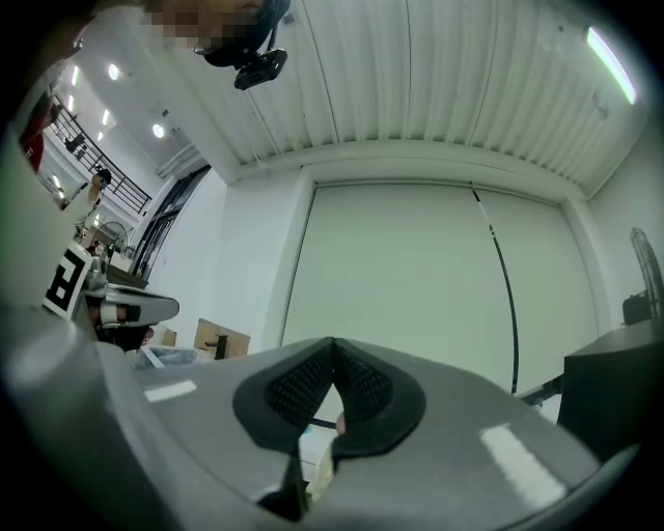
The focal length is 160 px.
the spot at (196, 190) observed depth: 218.9 centimetres
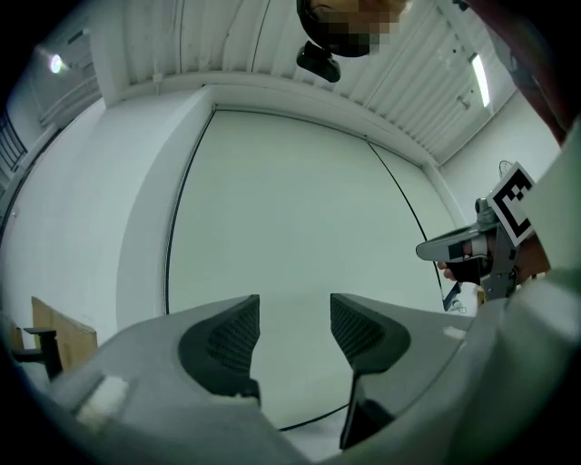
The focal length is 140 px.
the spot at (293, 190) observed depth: 70.5 centimetres
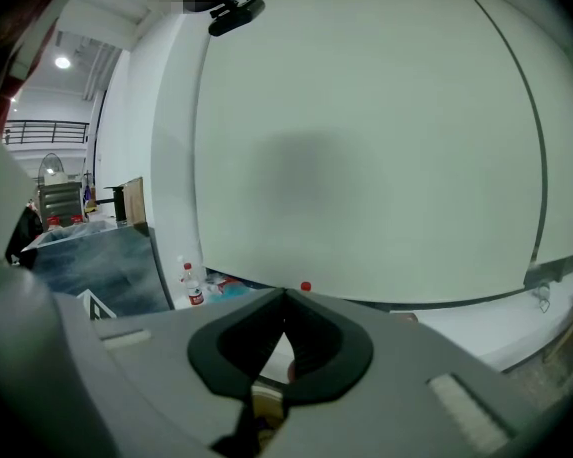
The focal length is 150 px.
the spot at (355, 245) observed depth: 47.7 centimetres
